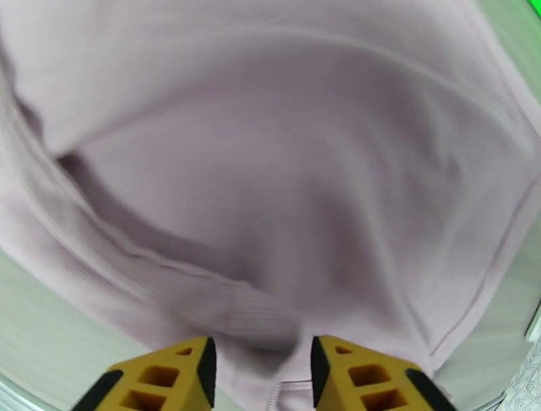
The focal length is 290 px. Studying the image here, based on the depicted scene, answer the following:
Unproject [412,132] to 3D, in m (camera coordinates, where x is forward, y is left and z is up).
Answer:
(0.116, -0.067, 0.035)

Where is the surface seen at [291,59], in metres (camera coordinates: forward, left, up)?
(0.101, -0.009, 0.059)

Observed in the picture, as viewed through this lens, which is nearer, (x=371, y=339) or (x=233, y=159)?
(x=233, y=159)

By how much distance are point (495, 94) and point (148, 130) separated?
197 millimetres

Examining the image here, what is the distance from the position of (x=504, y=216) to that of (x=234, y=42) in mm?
193

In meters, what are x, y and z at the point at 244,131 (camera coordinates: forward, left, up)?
(0.104, 0.009, 0.029)

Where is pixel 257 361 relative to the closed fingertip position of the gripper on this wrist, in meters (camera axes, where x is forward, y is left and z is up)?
(0.028, 0.007, -0.023)

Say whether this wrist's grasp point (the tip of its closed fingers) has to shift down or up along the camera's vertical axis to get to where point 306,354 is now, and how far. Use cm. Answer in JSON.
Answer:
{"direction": "down", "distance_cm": 2.3}

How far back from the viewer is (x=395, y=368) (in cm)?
6.2

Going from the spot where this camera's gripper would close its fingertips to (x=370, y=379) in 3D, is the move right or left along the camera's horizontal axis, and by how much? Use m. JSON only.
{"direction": "right", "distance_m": 0.029}

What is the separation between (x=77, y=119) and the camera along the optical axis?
9.1 centimetres

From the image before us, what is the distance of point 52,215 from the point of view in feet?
0.315

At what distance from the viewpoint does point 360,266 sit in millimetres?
123

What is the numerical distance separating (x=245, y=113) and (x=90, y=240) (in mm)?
82

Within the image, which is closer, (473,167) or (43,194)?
(43,194)

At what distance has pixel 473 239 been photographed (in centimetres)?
13.6

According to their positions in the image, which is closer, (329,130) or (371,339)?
(329,130)

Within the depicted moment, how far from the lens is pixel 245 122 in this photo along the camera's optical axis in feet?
0.339

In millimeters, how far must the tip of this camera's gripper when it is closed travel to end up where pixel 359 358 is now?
31

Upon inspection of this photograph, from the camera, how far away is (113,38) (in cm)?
8.6

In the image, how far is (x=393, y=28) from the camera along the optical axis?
0.342 ft

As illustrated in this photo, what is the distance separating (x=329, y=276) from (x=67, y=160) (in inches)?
4.87

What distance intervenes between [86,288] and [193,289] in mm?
52

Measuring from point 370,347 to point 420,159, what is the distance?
10.2 cm

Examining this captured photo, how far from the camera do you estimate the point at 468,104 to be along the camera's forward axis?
0.119 m
